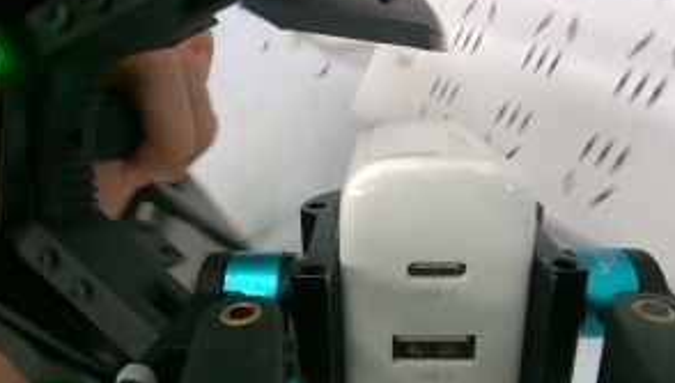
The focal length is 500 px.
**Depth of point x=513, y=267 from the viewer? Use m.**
Close to 0.082 meters.

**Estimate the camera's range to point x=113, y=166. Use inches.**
It's 6.3 inches away.

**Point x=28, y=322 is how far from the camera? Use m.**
About 0.111 meters.

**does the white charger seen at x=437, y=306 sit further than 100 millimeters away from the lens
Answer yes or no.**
no

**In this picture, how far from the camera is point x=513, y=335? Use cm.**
8.5 centimeters, roughly.

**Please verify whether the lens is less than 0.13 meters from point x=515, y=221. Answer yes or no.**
yes

